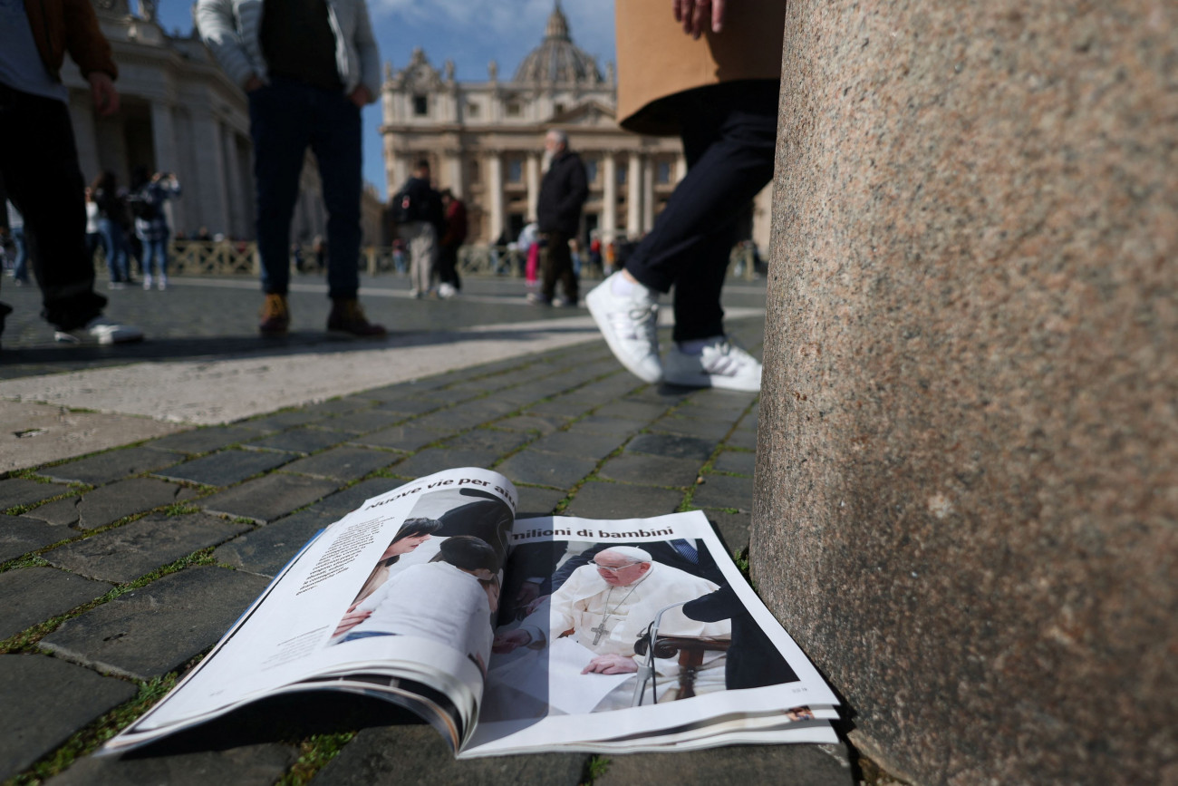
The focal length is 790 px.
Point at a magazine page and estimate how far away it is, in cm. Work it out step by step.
Pixel: (368, 609)
Edge pixels: (110, 751), (509, 531)
Size in the image = √((509 - 110)² + (751 - 531)²) = 456 px
True size ≈ 27.9 cm
Distance = focal length · true size / size in the image = 790 · 27.9 / 456 = 48.3 cm
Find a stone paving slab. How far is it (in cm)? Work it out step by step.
Pixel: (157, 624)
Edge pixels: (58, 655), (265, 584)
Size in the image = √((265 - 58)² + (655 - 584)²) = 219 px
True size ≈ 14.9 cm
Distance = focal length · true size / size in the image = 790 · 14.9 / 219 = 53.7 cm
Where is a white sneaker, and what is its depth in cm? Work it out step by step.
Pixel: (629, 326)
Edge pixels: (605, 279), (656, 381)
Size in the image = √((656 - 605)² + (381 - 279)²) = 114 px
True size ≈ 18.4 cm
Distance = focal length · true size / size in the image = 790 · 18.4 / 114 = 127.5 cm
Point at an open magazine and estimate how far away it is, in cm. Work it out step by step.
Pixel: (515, 633)
Edge pixels: (238, 621), (809, 663)
Size in the image = √((809 - 238)² + (663 - 621)²) = 573 px
True size ≈ 35.3 cm
Distance = focal length · true size / size in the image = 790 · 35.3 / 573 = 48.7 cm
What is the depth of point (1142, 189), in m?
0.324
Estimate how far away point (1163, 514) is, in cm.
32.4
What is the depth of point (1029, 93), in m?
0.352
